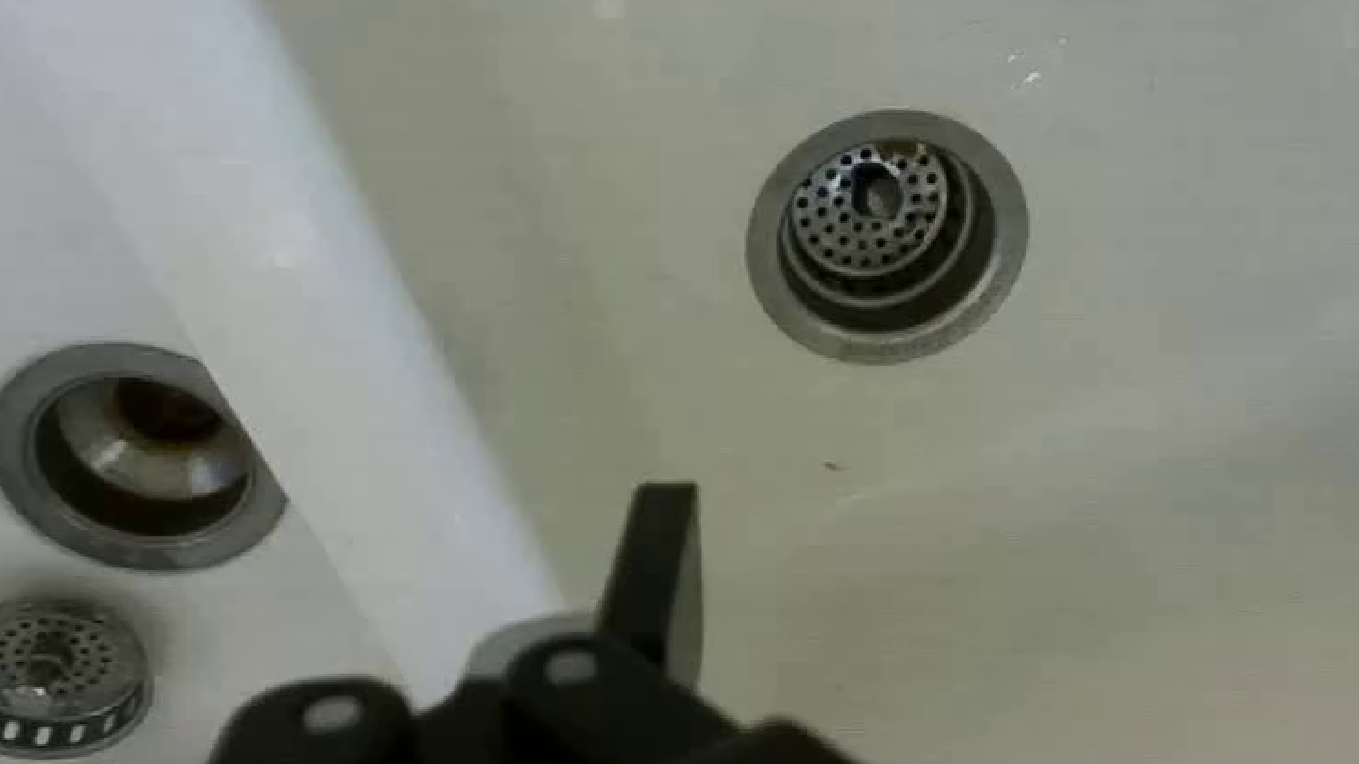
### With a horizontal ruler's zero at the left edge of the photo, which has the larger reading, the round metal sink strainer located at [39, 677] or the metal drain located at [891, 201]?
the metal drain

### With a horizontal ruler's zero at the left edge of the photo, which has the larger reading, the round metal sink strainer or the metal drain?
the metal drain

